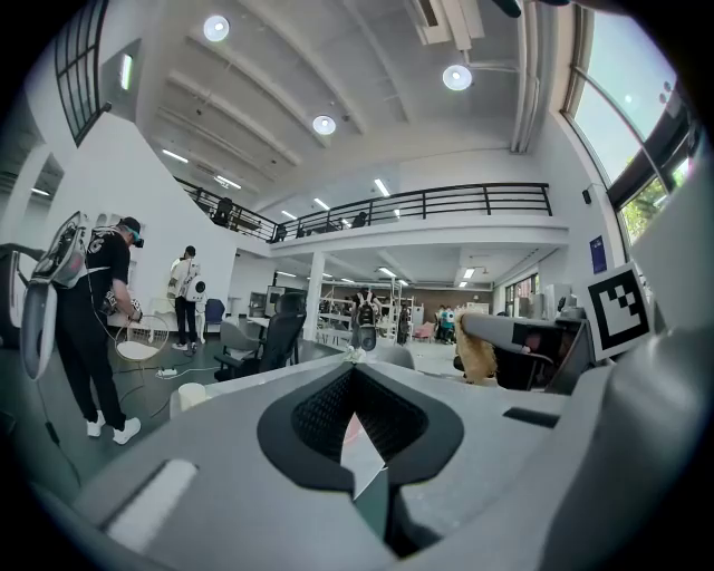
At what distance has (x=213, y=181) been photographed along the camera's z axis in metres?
4.410

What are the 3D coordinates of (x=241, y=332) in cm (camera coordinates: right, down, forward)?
(-106.1, 48.9, 136.6)

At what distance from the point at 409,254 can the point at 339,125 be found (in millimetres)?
4241

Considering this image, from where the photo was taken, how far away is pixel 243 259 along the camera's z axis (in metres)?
4.812

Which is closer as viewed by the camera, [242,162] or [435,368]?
[435,368]

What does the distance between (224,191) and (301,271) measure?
4.322 meters

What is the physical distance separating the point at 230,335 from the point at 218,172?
618.6 cm

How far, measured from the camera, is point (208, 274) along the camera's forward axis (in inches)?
101.03

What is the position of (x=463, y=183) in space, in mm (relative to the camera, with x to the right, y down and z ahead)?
(2344, -2107, 2940)

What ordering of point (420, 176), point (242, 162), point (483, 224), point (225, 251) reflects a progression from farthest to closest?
point (242, 162) > point (420, 176) > point (225, 251) > point (483, 224)

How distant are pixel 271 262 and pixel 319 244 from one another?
2.642 m

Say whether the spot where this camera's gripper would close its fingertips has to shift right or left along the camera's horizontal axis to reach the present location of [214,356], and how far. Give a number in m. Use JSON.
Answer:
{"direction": "left", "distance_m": 0.948}

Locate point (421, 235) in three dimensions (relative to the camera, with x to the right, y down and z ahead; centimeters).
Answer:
(125.7, -85.7, 299.2)

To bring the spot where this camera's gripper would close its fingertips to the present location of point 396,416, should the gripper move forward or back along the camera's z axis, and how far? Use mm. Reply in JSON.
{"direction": "back", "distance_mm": 42}

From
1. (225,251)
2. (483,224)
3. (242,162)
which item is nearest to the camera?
(483,224)

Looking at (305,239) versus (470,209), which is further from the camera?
(305,239)

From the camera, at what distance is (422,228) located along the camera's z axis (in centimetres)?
292.2

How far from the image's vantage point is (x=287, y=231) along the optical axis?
527.0cm

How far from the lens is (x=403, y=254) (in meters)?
4.434

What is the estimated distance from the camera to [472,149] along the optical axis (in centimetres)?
294.9

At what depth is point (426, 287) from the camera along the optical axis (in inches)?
251.29

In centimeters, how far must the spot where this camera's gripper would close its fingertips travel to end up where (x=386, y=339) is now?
364.2

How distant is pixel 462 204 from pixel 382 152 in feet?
8.824

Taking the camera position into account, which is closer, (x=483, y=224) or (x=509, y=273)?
(x=483, y=224)

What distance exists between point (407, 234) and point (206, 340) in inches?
168.19

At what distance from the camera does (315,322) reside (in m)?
3.993

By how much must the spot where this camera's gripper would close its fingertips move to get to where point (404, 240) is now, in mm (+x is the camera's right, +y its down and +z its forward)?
(962, -849, 3036)
